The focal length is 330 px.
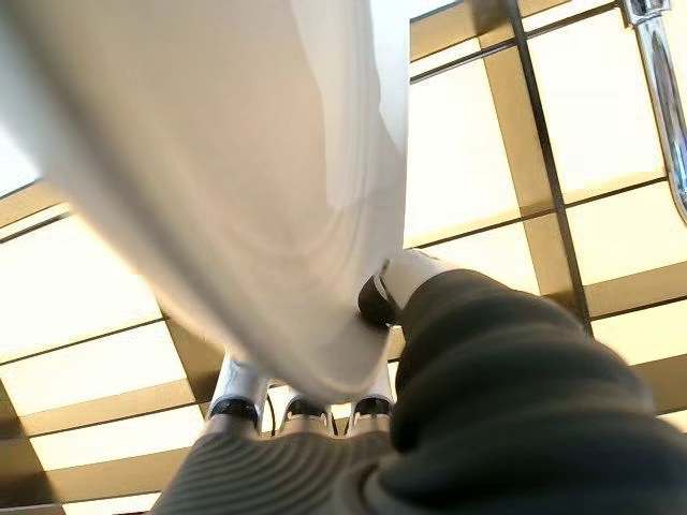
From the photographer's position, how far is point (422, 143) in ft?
1.470

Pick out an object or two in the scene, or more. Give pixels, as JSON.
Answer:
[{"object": "plate", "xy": [237, 194]}]
